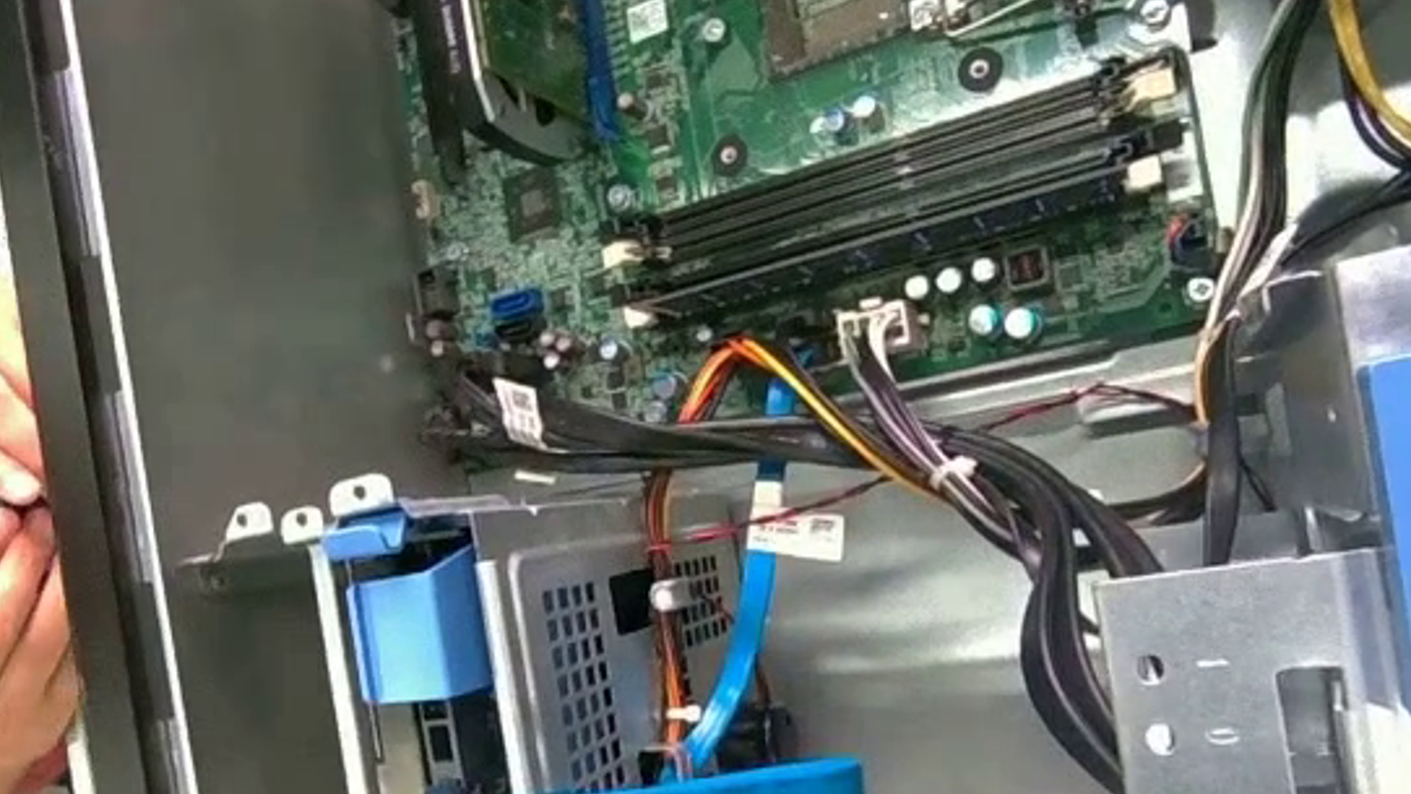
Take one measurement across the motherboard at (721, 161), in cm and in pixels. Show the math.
True span ≈ 25.5 cm
Endpoints: (415, 161), (1201, 161)
Span in the image = 1201 − 415 = 786 px
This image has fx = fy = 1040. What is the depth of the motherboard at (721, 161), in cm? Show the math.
Depth = focal length × true span ÷ span in the image = 1040 × 25.5 ÷ 786 = 33.7 cm
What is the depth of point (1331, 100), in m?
0.25
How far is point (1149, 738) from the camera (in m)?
0.15
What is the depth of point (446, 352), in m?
0.37
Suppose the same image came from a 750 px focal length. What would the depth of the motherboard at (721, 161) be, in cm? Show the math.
Depth = focal length × true span ÷ span in the image = 750 × 25.5 ÷ 786 = 24.3 cm
